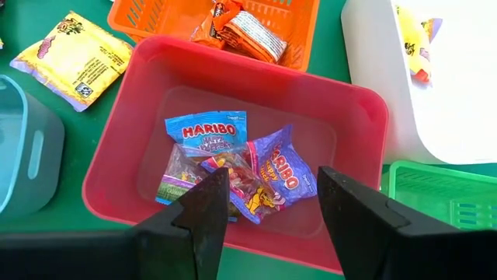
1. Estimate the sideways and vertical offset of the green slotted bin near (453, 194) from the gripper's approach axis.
173 millimetres right / 69 millimetres down
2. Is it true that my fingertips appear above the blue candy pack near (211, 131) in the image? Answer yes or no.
no
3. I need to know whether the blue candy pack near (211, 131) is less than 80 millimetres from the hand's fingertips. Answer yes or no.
no
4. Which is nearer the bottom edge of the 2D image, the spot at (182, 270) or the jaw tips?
the spot at (182, 270)
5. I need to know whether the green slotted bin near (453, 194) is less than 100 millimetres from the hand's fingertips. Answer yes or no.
no
